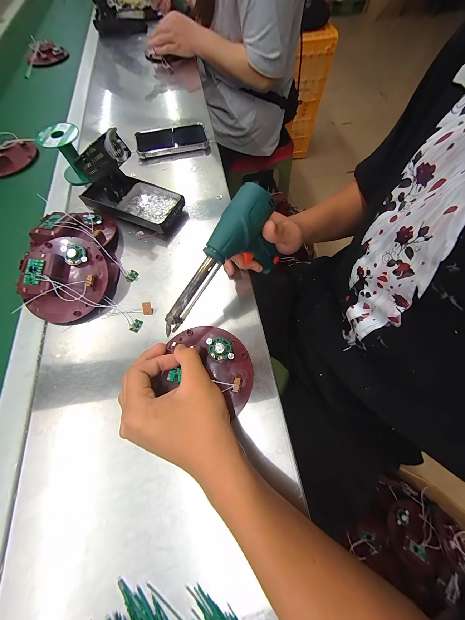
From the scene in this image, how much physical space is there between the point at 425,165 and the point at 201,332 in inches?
11.31

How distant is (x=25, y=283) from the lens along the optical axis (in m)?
0.271

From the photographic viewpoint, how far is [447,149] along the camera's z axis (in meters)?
0.171

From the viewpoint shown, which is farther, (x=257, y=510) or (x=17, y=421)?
(x=17, y=421)

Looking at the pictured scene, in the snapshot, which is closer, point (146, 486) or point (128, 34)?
point (146, 486)

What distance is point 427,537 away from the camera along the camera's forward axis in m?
0.485

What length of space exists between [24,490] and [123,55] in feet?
3.893

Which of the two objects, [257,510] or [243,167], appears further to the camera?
[243,167]

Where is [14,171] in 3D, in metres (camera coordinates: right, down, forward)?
(-0.453, -0.287, 0.422)

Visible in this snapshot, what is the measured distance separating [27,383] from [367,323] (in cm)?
43.0

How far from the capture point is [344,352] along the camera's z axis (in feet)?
0.998

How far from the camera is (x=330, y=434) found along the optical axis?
41.3 cm

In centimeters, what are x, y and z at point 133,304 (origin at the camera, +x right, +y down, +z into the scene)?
(-14.5, -0.8, 29.7)

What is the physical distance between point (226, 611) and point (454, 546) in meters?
0.653

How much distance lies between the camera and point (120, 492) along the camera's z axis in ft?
0.698

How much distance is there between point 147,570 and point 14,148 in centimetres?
75.6

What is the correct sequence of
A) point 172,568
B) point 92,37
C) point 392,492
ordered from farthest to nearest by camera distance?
1. point 92,37
2. point 392,492
3. point 172,568

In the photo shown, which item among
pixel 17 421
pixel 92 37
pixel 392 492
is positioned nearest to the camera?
pixel 17 421

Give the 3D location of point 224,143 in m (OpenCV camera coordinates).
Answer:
(-0.028, -0.608, 0.745)

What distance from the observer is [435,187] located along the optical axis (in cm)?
18.0

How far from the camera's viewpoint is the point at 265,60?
1.743 ft

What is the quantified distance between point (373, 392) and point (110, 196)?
508 millimetres

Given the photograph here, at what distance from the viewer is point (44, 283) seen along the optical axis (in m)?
0.271
